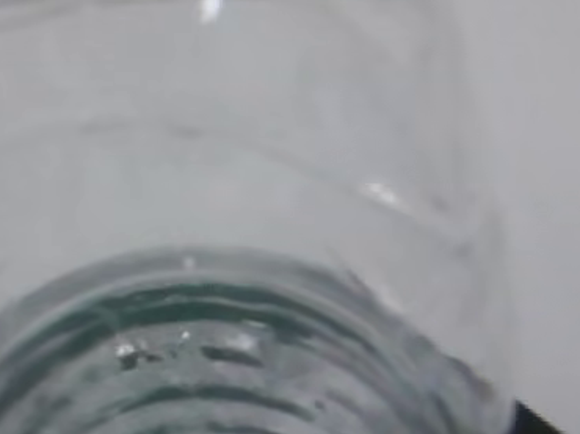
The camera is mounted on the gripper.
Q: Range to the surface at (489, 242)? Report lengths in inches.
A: I'd estimate 9.2 inches.
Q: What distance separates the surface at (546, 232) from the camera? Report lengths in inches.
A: I'd say 9.2 inches.
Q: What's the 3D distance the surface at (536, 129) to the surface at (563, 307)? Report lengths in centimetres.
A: Approximately 8.7 centimetres.
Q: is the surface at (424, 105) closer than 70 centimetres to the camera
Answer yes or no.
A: yes
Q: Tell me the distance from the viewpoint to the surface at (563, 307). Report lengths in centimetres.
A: It's roughly 21.1 centimetres from the lens.
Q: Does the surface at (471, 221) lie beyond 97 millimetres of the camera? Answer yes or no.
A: yes
